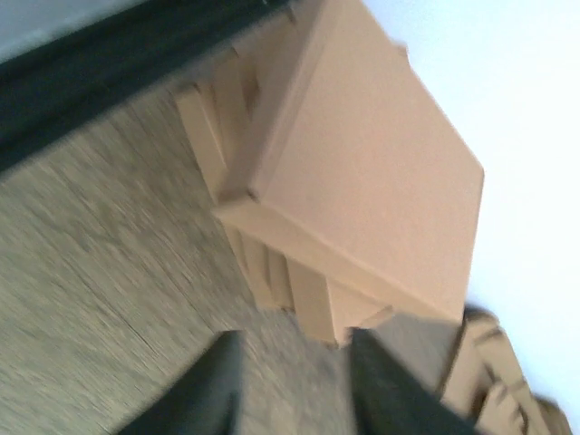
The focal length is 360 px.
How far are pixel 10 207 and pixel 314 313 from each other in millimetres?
200

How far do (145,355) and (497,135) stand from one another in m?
0.451

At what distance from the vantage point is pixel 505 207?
49.6cm

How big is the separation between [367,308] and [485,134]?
0.324 meters

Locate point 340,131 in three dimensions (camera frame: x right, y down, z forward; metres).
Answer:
(0.023, -0.044, 0.176)

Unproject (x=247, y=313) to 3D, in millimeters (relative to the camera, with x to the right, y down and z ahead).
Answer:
(-43, 87, 332)

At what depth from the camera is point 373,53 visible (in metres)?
0.199

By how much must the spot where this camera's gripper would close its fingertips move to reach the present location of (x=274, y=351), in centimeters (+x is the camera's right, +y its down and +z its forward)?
(-2.0, 9.5, 25.7)

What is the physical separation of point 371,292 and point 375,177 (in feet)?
0.243

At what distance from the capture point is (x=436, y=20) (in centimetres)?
38.8

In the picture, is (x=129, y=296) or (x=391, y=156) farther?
(x=129, y=296)

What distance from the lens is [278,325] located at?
35.7cm

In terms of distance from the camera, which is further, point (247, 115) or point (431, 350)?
point (431, 350)

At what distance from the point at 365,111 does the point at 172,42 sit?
8.30 inches

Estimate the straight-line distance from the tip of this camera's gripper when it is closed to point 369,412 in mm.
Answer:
25

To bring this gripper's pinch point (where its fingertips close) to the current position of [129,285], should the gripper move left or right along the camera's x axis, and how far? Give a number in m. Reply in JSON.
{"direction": "left", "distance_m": 0.123}

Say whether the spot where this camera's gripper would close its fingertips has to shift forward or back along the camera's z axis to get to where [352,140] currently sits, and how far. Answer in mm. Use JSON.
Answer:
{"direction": "forward", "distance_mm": 87}

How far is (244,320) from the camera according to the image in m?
0.330

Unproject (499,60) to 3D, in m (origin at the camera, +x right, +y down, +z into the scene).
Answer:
(0.223, -0.173, 0.379)

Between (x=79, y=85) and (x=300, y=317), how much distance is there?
234 mm

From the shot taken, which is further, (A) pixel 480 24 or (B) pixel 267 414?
(A) pixel 480 24

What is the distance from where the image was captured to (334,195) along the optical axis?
0.171 metres

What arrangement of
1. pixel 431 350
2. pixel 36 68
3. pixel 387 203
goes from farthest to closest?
pixel 431 350
pixel 36 68
pixel 387 203

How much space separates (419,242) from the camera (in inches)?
8.74

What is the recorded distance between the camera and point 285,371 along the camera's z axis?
0.362 metres

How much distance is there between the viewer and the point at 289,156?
15.5cm

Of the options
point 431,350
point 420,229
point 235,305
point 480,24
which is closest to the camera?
point 420,229
